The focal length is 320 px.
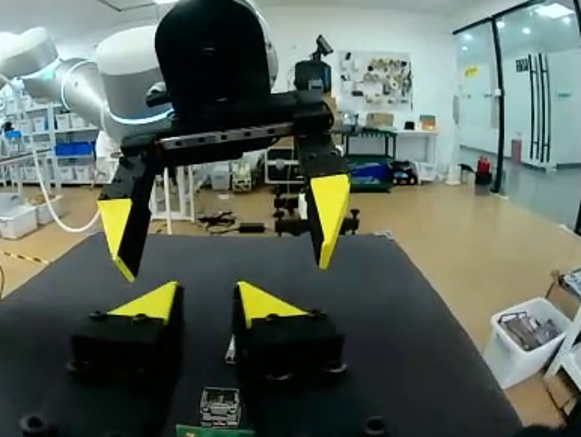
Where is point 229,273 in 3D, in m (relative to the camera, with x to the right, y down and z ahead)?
(-0.100, 0.094, 0.527)

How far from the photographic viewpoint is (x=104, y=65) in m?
0.275

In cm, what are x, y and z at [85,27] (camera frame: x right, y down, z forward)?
(-285.5, -271.4, 323.0)

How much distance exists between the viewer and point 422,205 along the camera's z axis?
3.192 meters

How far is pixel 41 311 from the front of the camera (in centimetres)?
34.8

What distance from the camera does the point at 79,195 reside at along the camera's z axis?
348.6 cm

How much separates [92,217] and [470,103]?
5.004 m

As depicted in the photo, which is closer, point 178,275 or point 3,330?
point 3,330

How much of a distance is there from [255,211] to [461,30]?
3879 mm

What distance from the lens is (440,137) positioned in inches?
164.33

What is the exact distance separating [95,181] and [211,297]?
420.3cm

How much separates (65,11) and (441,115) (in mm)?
5310

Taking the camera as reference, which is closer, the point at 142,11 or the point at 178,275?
the point at 178,275

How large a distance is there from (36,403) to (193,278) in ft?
1.067

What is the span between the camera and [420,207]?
3.159m

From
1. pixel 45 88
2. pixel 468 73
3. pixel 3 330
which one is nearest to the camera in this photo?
pixel 3 330

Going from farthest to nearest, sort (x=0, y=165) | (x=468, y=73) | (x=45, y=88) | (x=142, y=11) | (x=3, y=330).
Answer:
1. (x=468, y=73)
2. (x=142, y=11)
3. (x=0, y=165)
4. (x=45, y=88)
5. (x=3, y=330)

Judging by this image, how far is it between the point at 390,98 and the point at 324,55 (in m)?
2.040

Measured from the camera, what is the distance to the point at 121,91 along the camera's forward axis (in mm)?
292

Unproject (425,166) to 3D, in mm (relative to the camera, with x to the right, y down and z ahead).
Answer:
(1901, -638, 4107)

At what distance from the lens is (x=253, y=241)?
2.138 feet

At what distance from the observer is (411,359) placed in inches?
13.07

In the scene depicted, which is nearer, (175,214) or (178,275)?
(178,275)
